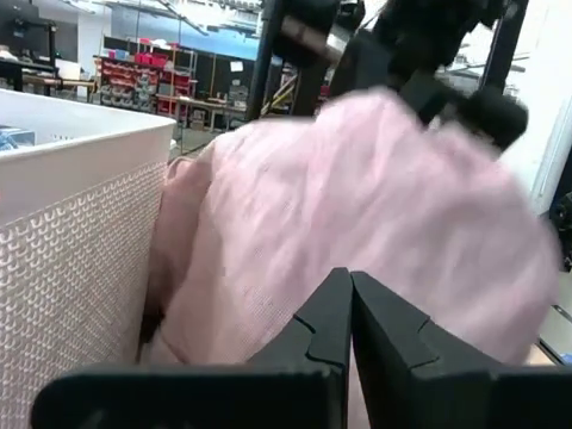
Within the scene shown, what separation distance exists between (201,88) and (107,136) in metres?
4.21

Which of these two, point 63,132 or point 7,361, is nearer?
point 7,361

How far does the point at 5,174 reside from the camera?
130 millimetres

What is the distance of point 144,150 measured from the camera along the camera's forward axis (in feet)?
0.80

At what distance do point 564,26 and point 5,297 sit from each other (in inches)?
159.69

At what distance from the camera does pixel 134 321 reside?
1.010 ft

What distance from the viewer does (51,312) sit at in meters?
0.18

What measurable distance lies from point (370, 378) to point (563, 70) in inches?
154.37

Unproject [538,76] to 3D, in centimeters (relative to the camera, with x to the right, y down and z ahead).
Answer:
(215.8, -118.1, 313.7)

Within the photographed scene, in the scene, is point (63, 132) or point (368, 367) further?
point (63, 132)

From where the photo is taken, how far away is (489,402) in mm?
37

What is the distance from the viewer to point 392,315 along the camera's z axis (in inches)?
2.92

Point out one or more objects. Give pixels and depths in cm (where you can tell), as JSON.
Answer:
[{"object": "large pink garment", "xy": [347, 227]}, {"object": "white perforated basket", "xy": [37, 238], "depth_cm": 15.5}]

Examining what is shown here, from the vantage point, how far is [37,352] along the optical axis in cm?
16.9

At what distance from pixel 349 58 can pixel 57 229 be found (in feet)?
0.65

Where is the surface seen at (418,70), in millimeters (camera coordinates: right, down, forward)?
(88, -95, 250)

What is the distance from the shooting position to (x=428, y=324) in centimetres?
7.0

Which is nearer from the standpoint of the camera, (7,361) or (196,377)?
(196,377)
